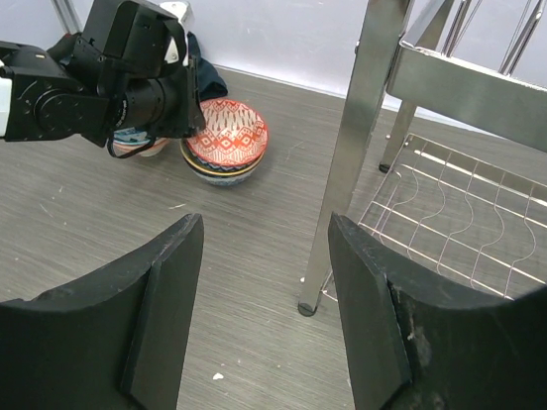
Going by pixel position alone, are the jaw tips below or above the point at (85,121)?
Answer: below
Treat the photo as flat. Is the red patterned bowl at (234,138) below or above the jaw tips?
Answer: above
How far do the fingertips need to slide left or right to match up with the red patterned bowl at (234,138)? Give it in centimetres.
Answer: 4.8 to the left
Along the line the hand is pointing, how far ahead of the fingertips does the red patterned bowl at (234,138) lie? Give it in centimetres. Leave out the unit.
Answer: 31.0
